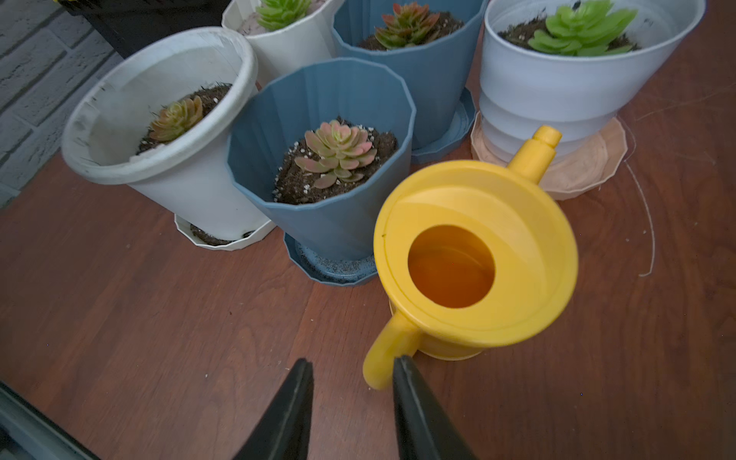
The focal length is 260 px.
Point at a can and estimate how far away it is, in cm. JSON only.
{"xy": [478, 199], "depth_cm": 14.2}
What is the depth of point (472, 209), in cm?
14.1
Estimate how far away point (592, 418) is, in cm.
17.8
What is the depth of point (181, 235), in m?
0.333
